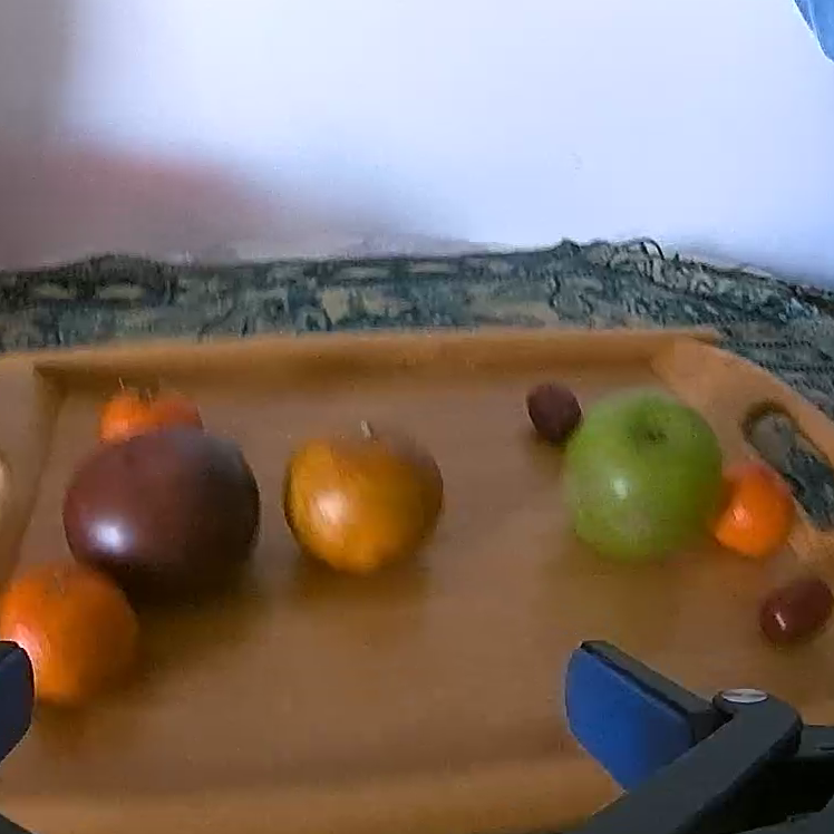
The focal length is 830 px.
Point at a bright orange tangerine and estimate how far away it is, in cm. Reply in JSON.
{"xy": [70, 630], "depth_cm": 22.4}
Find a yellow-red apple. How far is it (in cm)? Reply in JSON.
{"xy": [362, 498], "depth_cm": 26.2}
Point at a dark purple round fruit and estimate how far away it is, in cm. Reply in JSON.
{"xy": [162, 513], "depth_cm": 25.4}
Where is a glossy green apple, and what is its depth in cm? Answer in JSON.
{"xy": [641, 474], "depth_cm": 25.9}
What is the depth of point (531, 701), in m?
0.238
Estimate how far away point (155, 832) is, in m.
0.185
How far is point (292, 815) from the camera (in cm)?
18.8
